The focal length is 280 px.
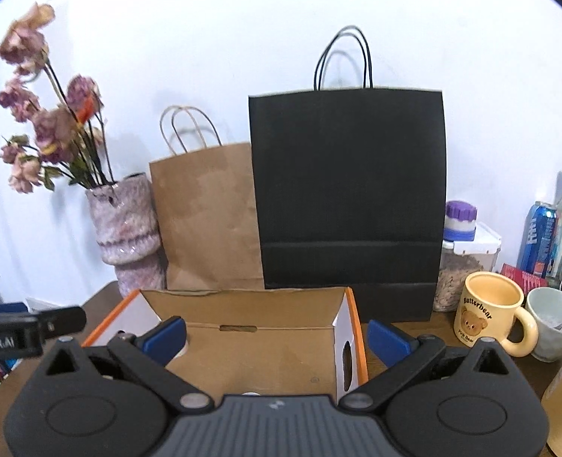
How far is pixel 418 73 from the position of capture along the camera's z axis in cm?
36.1

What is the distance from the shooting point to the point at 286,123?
334 mm

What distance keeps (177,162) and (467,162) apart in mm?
496

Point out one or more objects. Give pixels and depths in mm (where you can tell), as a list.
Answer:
- yellow bear mug (491, 312): 262 mm
- white cup (552, 322)
- white lid (251, 394)

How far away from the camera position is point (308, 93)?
1.044ft

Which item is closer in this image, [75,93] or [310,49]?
[75,93]

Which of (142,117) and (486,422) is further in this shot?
(142,117)

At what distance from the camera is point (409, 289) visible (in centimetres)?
35.9

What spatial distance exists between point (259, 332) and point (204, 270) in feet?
0.490

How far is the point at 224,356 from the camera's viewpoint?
34.3cm

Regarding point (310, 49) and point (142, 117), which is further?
point (142, 117)

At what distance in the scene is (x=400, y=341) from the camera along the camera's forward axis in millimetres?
92

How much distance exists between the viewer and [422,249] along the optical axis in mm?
338

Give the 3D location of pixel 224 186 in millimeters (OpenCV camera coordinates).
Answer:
(-88, -66, 425)

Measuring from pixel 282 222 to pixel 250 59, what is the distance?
286 millimetres

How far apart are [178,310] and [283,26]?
497 millimetres

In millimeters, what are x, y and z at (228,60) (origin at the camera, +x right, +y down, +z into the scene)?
(-88, -293, 412)

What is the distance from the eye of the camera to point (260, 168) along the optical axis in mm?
356
